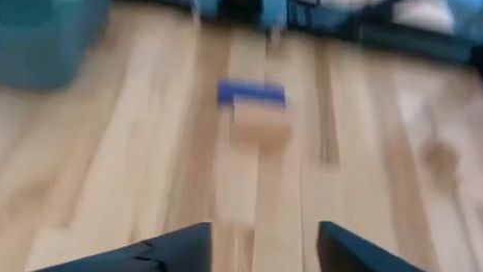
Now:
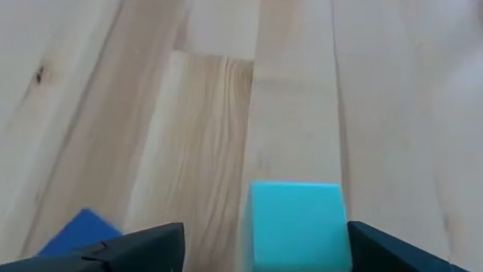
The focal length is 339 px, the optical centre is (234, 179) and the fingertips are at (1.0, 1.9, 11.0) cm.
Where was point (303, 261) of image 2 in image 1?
out of view
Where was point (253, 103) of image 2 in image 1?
[254, 258]
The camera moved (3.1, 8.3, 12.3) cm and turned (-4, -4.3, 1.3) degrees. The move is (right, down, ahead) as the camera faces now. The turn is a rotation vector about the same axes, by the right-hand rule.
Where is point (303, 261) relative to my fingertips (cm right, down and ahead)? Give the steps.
Same point in image 1: out of view, so can't triangulate
Depth by eye: about 10.1 cm
Right of the camera = (x - centre x) * depth / focal length = (303 - 234) * 10.1 / 339 = 2.1 cm
Down from the camera = (y - centre y) * depth / focal length = (261 - 179) * 10.1 / 339 = 2.4 cm
Offset = (right, down, depth) - fingertips = (2.1, 2.4, 10.1) - (1.0, 1.9, 11.0) = (1.1, 0.5, -0.9) cm
Between the fingers? yes
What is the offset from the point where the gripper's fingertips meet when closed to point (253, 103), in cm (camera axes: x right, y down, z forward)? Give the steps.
Same point in image 1: (254, 258)
Lens distortion: small
With the camera's turn undone = (254, 258) rotated by (4, 4.3, -1.3) degrees = (281, 233)
Shift in y = 233 - 103 = 130 px
Pixels from centre = 233 - 179 = 54 px
Depth = (focal length * move down - pixels from centre * move ahead) / shift = (339 * 8.3 - 54 * 12.3) / 130 = (2813.7 - 664.2) / 130 = 2149.5 / 130 = 16.5 cm
Right of the camera = (x - centre x) * depth / focal length = (253 - 234) * 16.5 / 339 = 0.9 cm
Down from the camera = (y - centre y) * depth / focal length = (103 - 179) * 16.5 / 339 = -3.7 cm
Offset = (right, down, depth) - fingertips = (0.9, -3.7, 16.5) - (1.0, 1.9, 11.0) = (-0.1, -5.6, 5.5) cm
Between the fingers? no
